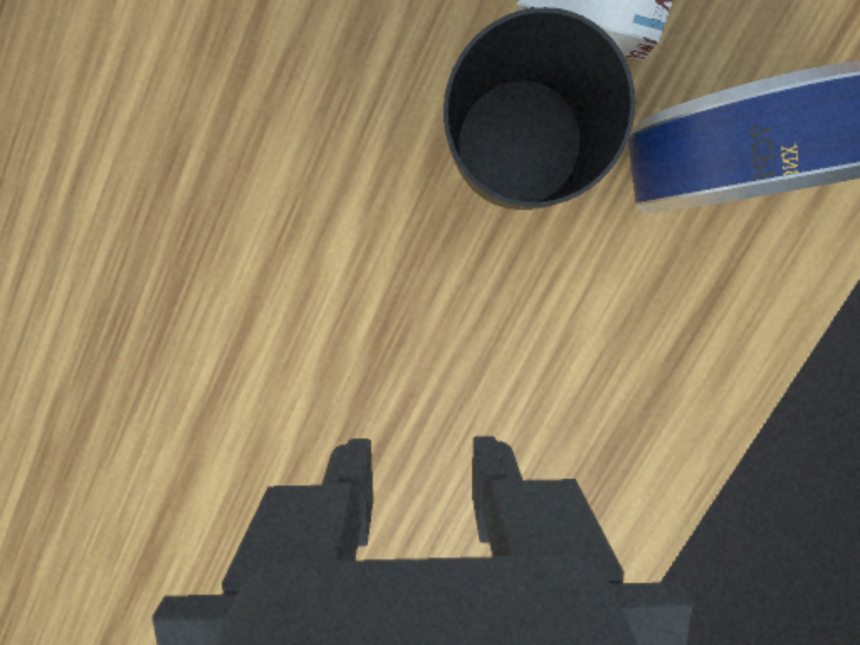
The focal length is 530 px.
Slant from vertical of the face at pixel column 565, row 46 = 1°
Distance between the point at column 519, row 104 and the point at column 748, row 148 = 104 millimetres
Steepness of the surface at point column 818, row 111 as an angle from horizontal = 1°
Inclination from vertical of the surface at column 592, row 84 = 2°
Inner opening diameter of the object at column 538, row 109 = 60 millimetres
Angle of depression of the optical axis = 80°
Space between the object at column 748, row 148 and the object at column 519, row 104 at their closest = 9 millimetres
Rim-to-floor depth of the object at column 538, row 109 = 68 millimetres
